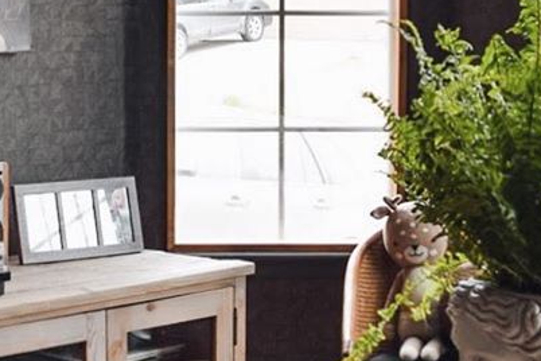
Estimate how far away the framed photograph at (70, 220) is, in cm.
442.2
